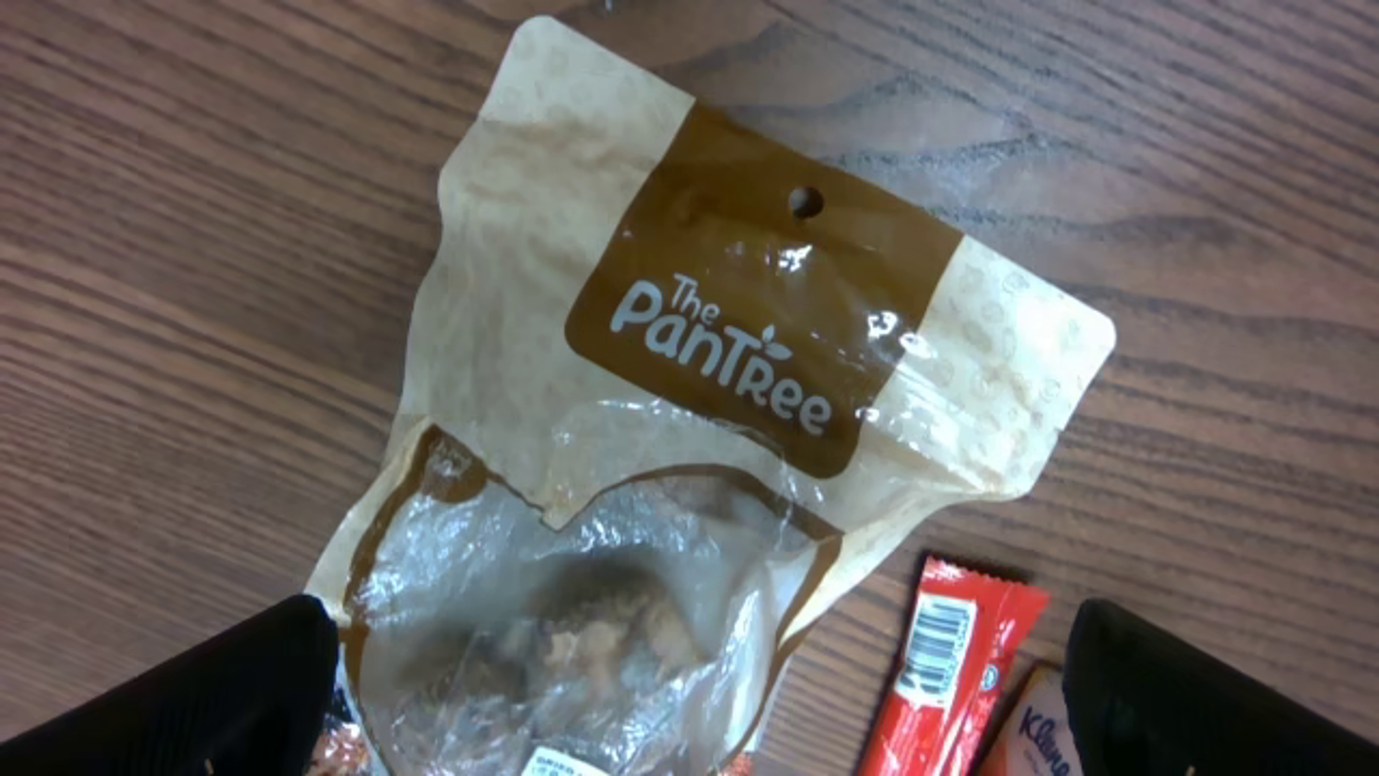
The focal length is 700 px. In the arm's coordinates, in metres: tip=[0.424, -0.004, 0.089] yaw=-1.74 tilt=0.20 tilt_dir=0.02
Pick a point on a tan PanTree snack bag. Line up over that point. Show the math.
Tan PanTree snack bag: pixel (740, 367)
Where the gripper would land: (698, 462)
Error right in the image ≈ 0.009 m
Error up in the image ≈ 0.022 m
Image right, in the arm's axes = (cos(yaw), sin(yaw)) = (cos(-1.74), sin(-1.74)) = (-0.168, -0.986)
Image up, in the arm's axes = (-sin(yaw), cos(yaw)) = (0.986, -0.168)
Move = error right × image right + error up × image up = 0.009 × (-0.168, -0.986) + 0.022 × (0.986, -0.168) = (0.020, -0.013) m
Goal = tip + move = (0.424, -0.004) + (0.020, -0.013) = (0.444, -0.017) m
Length of the move = √(0.020² + (-0.013)²) = 0.024 m
Lined up before the move (within 0.02 m)? 0.024 ≥ 0.02, so no
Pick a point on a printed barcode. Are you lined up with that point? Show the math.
Printed barcode: pixel (940, 634)
Where the gripper would land: (698, 462)
Error right in the image ≈ 0.066 m
Error up in the image ≈ -0.056 m
Image right, in the arm's axes = (cos(yaw), sin(yaw)) = (cos(-1.74), sin(-1.74)) = (-0.168, -0.986)
Image up, in the arm's axes = (-sin(yaw), cos(yaw)) = (0.986, -0.168)
Move = error right × image right + error up × image up = 0.066 × (-0.168, -0.986) + (-0.056) × (0.986, -0.168) = (-0.066, -0.056) m
Goal = tip + move = (0.424, -0.004) + (-0.066, -0.056) = (0.358, -0.060) m
Length of the move = √((-0.066)² + (-0.056)²) = 0.087 m
Lined up (within 0.02 m)? 0.087 ≥ 0.02, so no
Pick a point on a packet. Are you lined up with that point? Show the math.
Packet: pixel (979, 611)
Where the gripper would land: (698, 462)
Error right in the image ≈ 0.076 m
Error up in the image ≈ -0.049 m
Image right, in the arm's axes = (cos(yaw), sin(yaw)) = (cos(-1.74), sin(-1.74)) = (-0.168, -0.986)
Image up, in the arm's axes = (-sin(yaw), cos(yaw)) = (0.986, -0.168)
Move = error right × image right + error up × image up = 0.076 × (-0.168, -0.986) + (-0.049) × (0.986, -0.168) = (-0.061, -0.067) m
Goal = tip + move = (0.424, -0.004) + (-0.061, -0.067) = (0.363, -0.071) m
Length of the move = √((-0.061)² + (-0.067)²) = 0.091 m
Lined up (within 0.02 m)? 0.091 ≥ 0.02, so no
